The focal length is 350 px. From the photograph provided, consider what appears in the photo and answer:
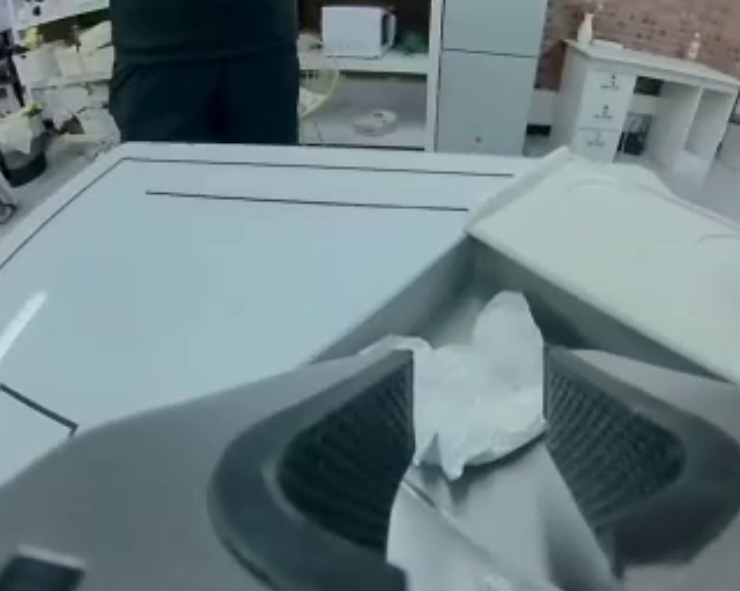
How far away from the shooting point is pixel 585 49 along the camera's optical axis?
139.3 centimetres

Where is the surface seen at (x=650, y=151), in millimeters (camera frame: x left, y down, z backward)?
(-2080, -981, -1909)

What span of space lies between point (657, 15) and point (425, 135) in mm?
1962

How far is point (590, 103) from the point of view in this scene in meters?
1.521

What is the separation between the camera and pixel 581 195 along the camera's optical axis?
0.220m

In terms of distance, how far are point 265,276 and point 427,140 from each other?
1.729 metres

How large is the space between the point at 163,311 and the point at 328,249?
14.4 centimetres

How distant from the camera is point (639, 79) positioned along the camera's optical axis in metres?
1.663

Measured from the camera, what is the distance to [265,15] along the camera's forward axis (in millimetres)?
646

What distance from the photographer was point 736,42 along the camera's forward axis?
1.235 m

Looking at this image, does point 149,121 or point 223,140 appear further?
point 223,140

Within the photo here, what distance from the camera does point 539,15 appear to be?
46.95 inches

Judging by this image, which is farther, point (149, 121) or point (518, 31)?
point (518, 31)

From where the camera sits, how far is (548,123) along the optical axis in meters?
2.116

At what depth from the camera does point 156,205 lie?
38.2 centimetres

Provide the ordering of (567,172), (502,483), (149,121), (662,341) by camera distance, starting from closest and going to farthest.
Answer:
(662,341) < (502,483) < (567,172) < (149,121)

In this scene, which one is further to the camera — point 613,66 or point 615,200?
point 613,66

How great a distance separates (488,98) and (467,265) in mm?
1769

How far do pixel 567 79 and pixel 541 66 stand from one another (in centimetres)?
25.0

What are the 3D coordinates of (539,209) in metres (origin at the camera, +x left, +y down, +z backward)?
(-0.117, -0.056, -0.221)

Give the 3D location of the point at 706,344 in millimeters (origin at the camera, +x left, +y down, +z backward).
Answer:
(-168, 39, -135)

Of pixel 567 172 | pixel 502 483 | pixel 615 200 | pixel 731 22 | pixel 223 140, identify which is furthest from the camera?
pixel 731 22

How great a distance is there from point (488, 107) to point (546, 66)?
0.793 meters
